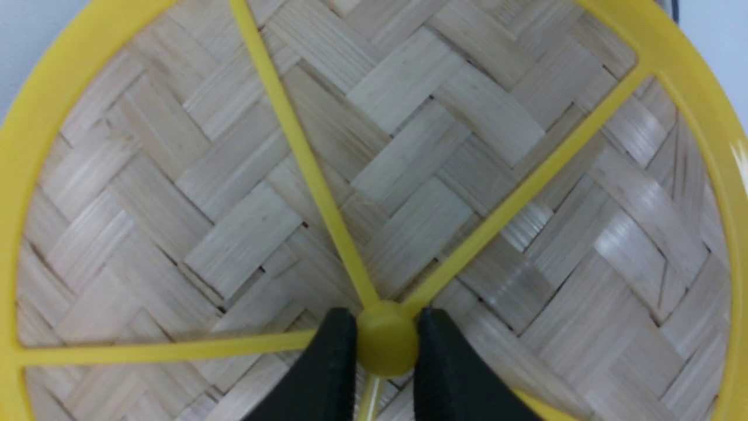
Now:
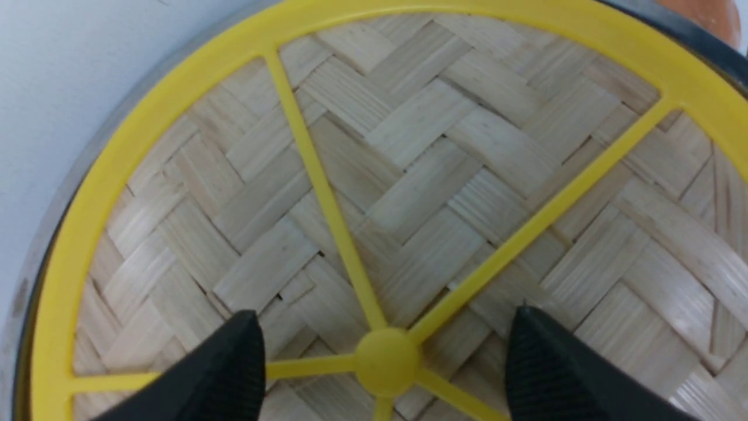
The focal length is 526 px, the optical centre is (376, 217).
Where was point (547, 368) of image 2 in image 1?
on the gripper
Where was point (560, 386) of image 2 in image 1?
on the gripper
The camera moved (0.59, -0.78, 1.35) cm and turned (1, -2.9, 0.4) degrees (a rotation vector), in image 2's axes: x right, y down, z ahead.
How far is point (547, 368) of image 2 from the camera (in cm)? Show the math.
Same point in image 1: it moves with the camera, so can't triangulate
Estimated depth ≈ 9.7 cm
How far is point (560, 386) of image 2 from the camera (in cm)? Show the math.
Same point in image 1: it moves with the camera, so can't triangulate
Estimated depth ≈ 9.1 cm
